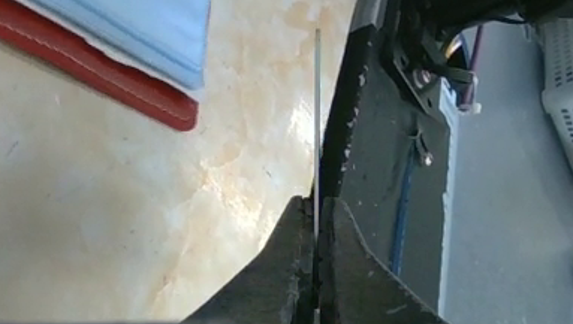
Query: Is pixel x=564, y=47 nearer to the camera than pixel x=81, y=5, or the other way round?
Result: pixel x=81, y=5
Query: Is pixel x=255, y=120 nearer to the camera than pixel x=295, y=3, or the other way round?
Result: pixel x=255, y=120
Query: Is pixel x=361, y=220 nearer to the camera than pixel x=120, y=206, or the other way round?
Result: pixel x=120, y=206
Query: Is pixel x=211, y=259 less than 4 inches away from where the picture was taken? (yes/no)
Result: no
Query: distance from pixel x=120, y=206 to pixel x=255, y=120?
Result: I get 3.4 inches.
